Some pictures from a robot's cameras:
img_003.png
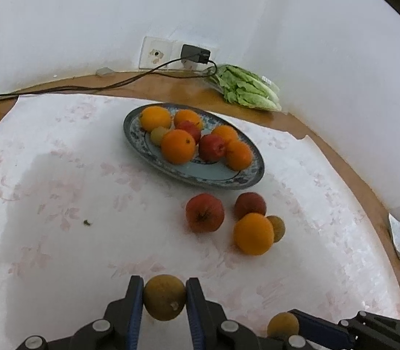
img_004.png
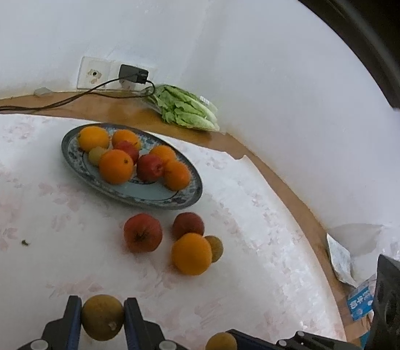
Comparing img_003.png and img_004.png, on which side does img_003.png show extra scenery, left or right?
left

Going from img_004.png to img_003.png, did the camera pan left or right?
left

